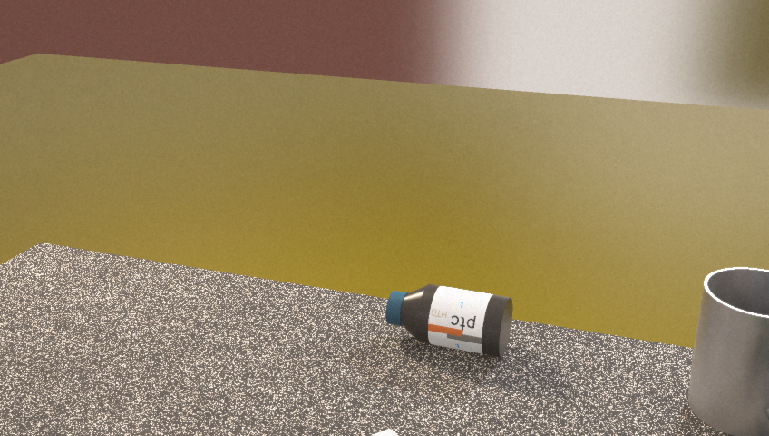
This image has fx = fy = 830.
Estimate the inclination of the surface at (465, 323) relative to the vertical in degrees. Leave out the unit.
24
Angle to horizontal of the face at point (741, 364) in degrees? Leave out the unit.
89
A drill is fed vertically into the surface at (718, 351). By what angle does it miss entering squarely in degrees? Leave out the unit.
89
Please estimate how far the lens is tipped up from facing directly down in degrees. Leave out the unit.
67
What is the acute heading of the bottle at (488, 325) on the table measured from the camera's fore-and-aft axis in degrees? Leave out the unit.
70
